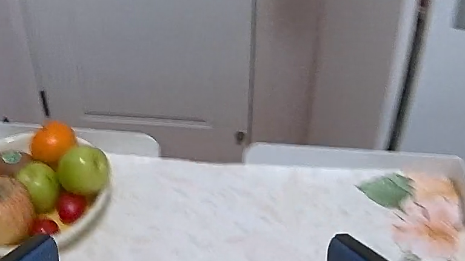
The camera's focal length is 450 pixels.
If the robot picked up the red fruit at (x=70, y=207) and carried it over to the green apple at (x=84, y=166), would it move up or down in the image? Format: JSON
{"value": "up"}
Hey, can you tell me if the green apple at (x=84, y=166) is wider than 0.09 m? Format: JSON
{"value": false}
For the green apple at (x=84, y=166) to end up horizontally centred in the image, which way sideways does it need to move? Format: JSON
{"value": "right"}
